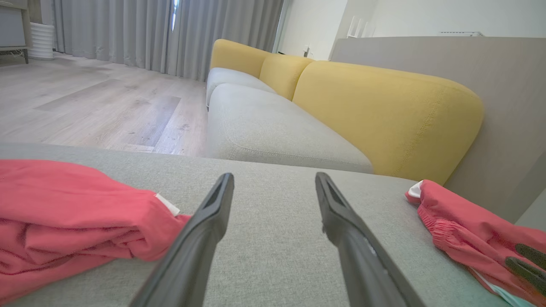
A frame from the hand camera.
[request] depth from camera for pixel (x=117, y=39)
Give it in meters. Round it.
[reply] 2.78
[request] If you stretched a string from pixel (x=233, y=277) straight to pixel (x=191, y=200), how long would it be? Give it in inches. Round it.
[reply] 4
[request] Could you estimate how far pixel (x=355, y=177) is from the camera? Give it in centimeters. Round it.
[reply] 48
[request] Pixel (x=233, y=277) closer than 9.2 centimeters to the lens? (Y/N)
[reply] N
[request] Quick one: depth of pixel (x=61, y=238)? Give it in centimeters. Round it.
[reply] 13
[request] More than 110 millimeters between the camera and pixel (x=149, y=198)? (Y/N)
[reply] Y
